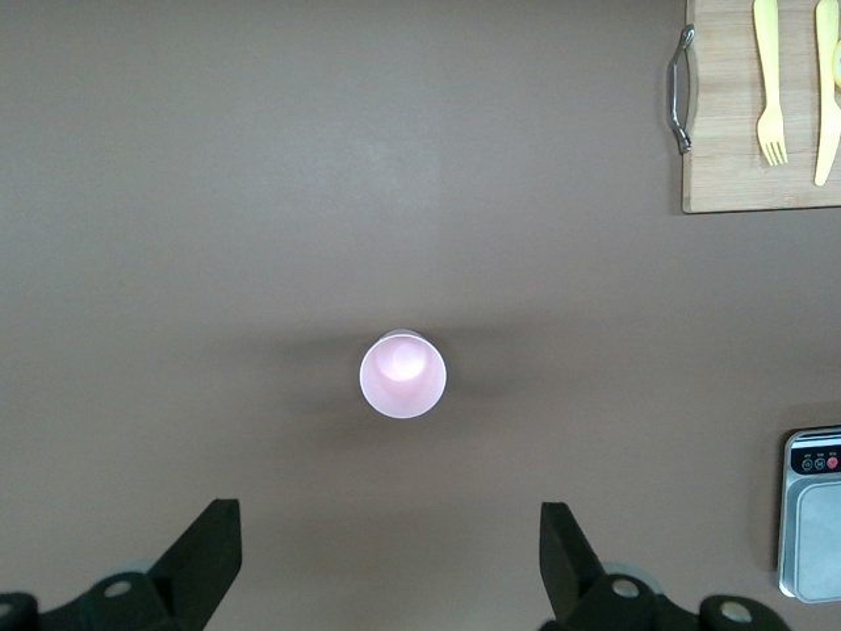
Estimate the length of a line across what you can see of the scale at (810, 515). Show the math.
Actual size ≈ 19.6 cm
Edges: (810, 430), (810, 602)
Size in pixels = 602 - 430 = 172 px
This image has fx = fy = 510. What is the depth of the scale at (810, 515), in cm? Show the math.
Distance from the camera = focal length · actual size / size in pixels = 510 · 19.6 / 172 = 58.1 cm
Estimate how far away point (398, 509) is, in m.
0.559
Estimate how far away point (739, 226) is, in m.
0.533
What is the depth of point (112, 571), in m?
0.547
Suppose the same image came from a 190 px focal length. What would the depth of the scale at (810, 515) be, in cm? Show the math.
Distance from the camera = focal length · actual size / size in pixels = 190 · 19.6 / 172 = 21.7 cm
